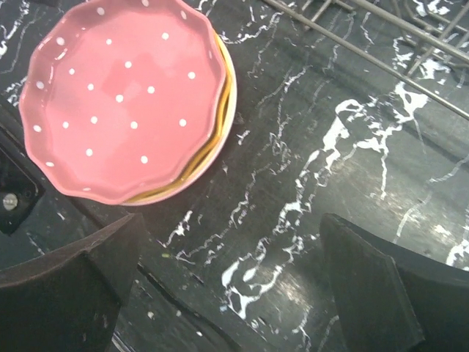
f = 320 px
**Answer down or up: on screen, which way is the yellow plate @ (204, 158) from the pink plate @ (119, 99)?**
down

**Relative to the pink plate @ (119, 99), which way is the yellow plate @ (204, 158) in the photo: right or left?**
right

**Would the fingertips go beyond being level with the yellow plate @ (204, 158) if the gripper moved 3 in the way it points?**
no

